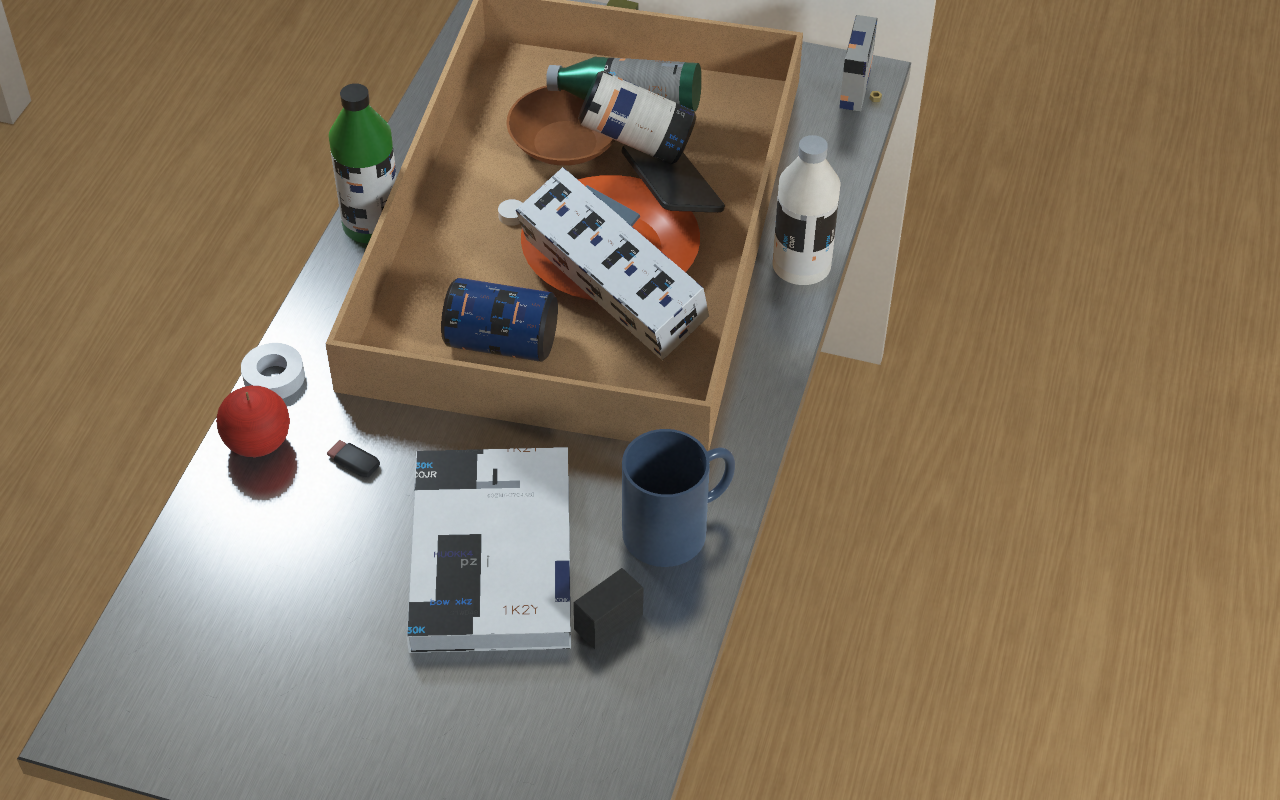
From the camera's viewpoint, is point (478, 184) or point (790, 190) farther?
point (478, 184)

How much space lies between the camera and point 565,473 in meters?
1.936

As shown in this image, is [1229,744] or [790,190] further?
[1229,744]

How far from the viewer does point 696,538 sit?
1.884 m

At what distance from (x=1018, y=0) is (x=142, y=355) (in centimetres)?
166.5

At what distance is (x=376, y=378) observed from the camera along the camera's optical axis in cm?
201.0

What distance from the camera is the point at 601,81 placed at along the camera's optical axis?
2177mm

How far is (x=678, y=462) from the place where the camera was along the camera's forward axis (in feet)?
6.224

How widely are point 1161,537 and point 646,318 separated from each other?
1.040 metres

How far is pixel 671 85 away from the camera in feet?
7.299

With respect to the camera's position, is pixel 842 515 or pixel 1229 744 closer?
pixel 1229 744

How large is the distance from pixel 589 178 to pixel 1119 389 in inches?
40.95

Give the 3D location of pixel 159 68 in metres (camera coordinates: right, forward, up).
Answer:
(-0.827, 3.349, 0.571)

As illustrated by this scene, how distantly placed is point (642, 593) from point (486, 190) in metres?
0.615

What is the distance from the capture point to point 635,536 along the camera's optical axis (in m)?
1.878

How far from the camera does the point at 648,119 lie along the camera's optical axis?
2.181 metres

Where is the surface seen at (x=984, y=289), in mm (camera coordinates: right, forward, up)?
(534, 3014, 171)
